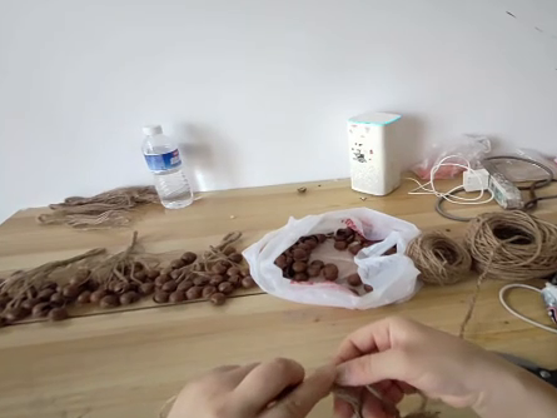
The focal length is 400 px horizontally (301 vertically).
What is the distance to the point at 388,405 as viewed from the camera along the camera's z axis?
0.977ft

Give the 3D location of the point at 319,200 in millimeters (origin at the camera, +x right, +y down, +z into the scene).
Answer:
(89, -25, 846)

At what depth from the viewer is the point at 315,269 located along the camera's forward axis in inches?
24.15

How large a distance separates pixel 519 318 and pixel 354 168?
45.9 cm

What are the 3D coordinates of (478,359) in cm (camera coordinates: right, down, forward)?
(13.3, 13.1, 26.9)

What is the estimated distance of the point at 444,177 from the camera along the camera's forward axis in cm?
85.2

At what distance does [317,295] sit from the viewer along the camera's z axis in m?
0.515

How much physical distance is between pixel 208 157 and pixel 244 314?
485 mm

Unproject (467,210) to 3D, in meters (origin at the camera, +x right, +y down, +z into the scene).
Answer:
(0.366, 0.006, 0.738)

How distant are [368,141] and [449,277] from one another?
372mm

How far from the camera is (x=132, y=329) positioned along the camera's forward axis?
0.590 m

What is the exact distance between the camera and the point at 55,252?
2.628 ft

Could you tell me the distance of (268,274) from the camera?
54.0 cm

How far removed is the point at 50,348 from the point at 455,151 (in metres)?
0.802

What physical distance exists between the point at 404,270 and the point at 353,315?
3.95 inches

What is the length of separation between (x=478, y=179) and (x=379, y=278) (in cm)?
38.5

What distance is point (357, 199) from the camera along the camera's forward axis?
82.8 centimetres

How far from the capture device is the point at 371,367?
0.284 metres
